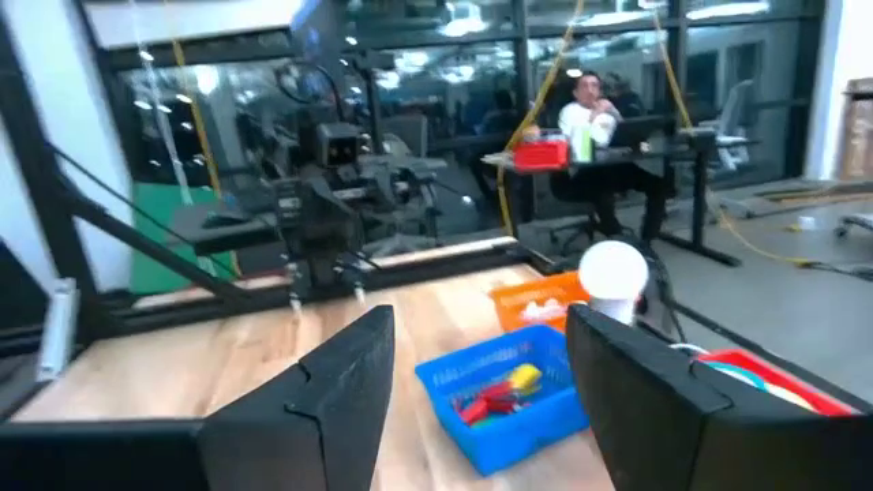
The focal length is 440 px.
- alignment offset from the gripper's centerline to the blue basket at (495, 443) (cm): right by 2.9, down by 21.3
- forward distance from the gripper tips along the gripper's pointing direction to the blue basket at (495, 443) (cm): 17.5
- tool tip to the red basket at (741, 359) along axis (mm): 227
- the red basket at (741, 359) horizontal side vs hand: right
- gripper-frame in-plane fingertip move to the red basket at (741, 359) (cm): right by 24.7, down by 17.1
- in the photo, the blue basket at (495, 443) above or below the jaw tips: below
